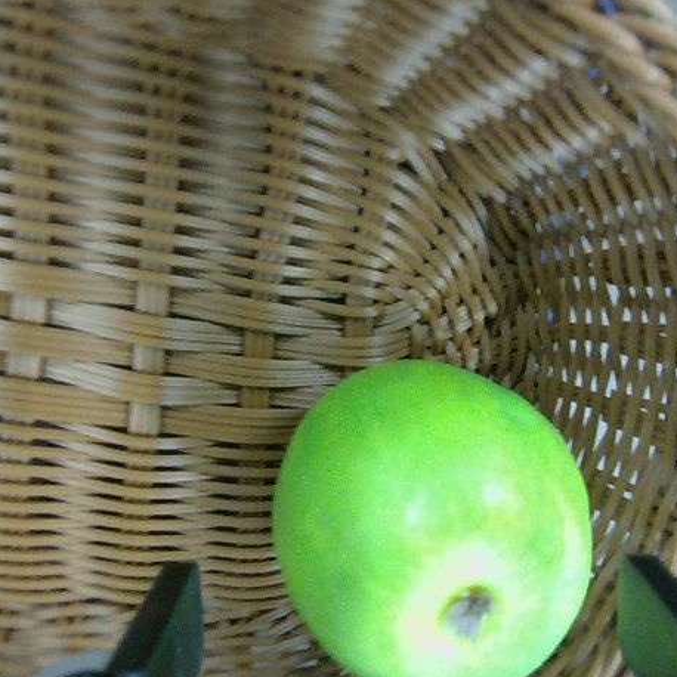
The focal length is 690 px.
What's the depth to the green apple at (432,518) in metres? about 0.154 metres
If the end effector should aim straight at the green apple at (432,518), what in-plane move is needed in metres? right by 0.006 metres, then up by 0.015 metres
